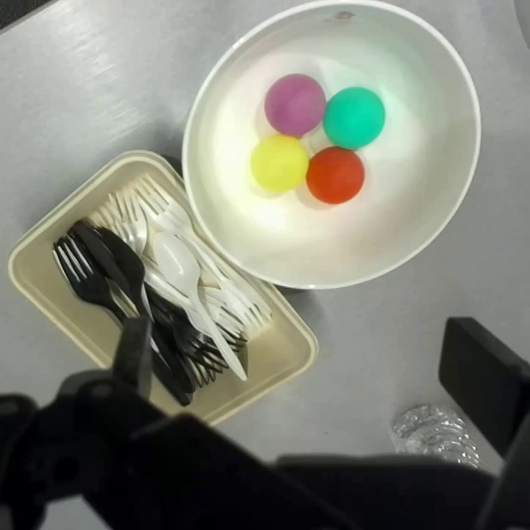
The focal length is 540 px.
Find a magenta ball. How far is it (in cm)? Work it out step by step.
Pixel: (296, 105)
Edge pixels: (273, 127), (317, 82)
Size in the image = sqrt((317 - 273)**2 + (127 - 82)**2) = 63 px
True size ~ 3.9 cm
Depth = focal length * true size / size in the image = 540 * 3.9 / 63 = 33.4 cm
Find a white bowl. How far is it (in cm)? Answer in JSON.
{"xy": [452, 148], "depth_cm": 33.6}
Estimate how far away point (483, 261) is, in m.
0.425
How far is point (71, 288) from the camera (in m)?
0.435
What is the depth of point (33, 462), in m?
0.109
